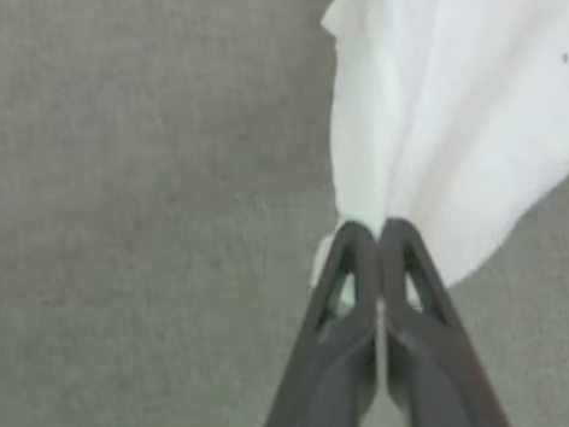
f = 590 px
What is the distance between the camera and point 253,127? 222 millimeters
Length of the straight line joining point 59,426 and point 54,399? 8 millimeters
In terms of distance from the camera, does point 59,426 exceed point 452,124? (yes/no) yes
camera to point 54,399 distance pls 206 millimeters
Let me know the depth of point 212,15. 235 millimeters
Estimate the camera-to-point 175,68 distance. 230 millimeters
